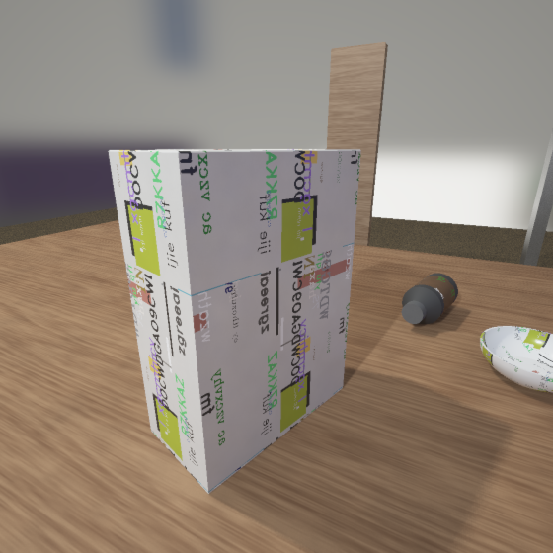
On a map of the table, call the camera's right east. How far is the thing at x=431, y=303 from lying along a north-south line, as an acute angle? 41°.
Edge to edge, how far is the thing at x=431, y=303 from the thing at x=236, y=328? 17.2 centimetres.
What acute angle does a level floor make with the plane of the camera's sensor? 70°.
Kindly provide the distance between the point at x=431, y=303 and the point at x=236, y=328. 35.2 centimetres.
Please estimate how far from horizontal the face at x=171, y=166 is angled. 90°.
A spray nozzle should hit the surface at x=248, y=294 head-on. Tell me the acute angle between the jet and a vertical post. 90°.
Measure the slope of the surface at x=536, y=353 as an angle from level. 41°.
